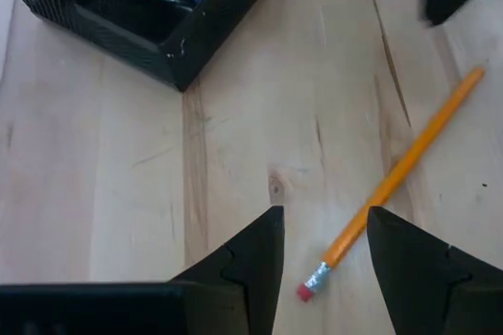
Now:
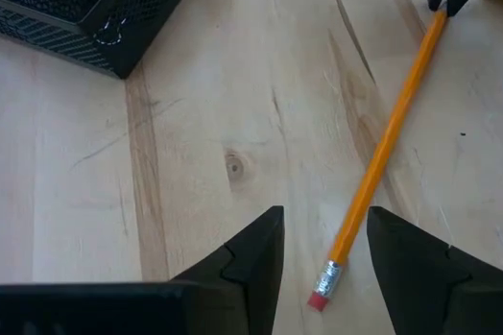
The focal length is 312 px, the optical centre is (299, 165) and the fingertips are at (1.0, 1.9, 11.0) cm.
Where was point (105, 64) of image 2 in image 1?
[170, 79]
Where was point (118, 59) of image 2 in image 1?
[181, 74]
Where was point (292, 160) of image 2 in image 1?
[329, 189]
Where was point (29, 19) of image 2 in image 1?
[112, 32]
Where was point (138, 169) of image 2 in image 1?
[189, 179]
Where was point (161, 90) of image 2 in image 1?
[215, 107]
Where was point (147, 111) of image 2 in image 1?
[201, 125]
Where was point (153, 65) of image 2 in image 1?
[208, 81]
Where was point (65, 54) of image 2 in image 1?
[134, 63]
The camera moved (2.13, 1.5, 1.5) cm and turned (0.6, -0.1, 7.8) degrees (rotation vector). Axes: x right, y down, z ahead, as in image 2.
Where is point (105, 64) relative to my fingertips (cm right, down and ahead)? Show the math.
Match in image 1: (170, 79)
Lens distortion: small
Corrected for the turn = (170, 79) rotated by (-0.6, 0.1, -7.8) degrees = (161, 101)
Disparity in x = 161 - 105 = 56 px
Pixels from centre = 161 - 299 = -138 px
Depth = (focal length · move right - pixels from centre · move ahead) / disparity = (312 · 2.13 - (-138) · 1.5) / 56 = (664.56 - (-207)) / 56 = 871.56 / 56 = 15.6 cm
Right of the camera = (x - centre x) · depth / focal length = (105 - 299) · 15.6 / 312 = -9.7 cm
Down from the camera = (y - centre y) · depth / focal length = (64 - 165) · 15.6 / 312 = -5.0 cm
From the fingertips = (right, down, depth) - fingertips = (-9.7, -5.0, 15.6) - (1.0, 1.9, 11.0) = (-10.7, -6.9, 4.6) cm
Between the fingers? no
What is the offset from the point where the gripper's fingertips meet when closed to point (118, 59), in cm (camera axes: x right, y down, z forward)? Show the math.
Match in image 1: (181, 74)
Lens distortion: small
Corrected for the turn = (181, 74) rotated by (-0.6, 0.1, -7.8) degrees = (171, 94)
Disparity in x = 171 - 118 = 53 px
Pixels from centre = 171 - 299 = -128 px
Depth = (focal length · move right - pixels from centre · move ahead) / disparity = (312 · 2.13 - (-128) · 1.5) / 53 = (664.56 - (-192)) / 53 = 856.56 / 53 = 16.2 cm
Right of the camera = (x - centre x) · depth / focal length = (118 - 299) · 16.2 / 312 = -9.4 cm
Down from the camera = (y - centre y) · depth / focal length = (59 - 165) · 16.2 / 312 = -5.5 cm
From the fingertips = (right, down, depth) - fingertips = (-9.4, -5.5, 16.2) - (1.0, 1.9, 11.0) = (-10.4, -7.4, 5.2) cm
Between the fingers? no
